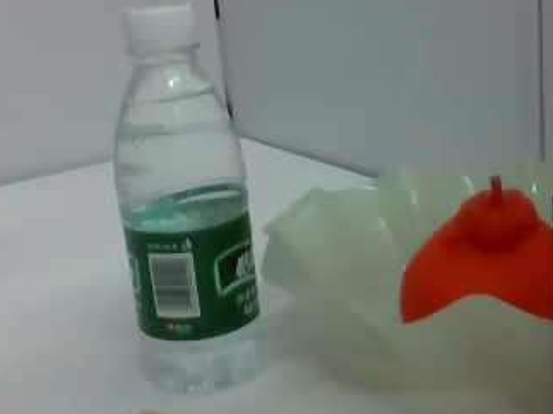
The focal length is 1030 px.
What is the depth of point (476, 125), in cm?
70.2
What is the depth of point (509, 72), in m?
0.66
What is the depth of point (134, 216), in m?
0.47
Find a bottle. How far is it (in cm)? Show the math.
Position in the image: (184, 206)
Edge pixels: (161, 7), (204, 391)
Apparent span = sqrt((204 - 161)**2 + (391 - 7)**2) = 386 px
Real span ~ 17.8 cm
Distance from the camera = focal length * real span / apparent span = 1030 * 17.8 / 386 = 47.5 cm
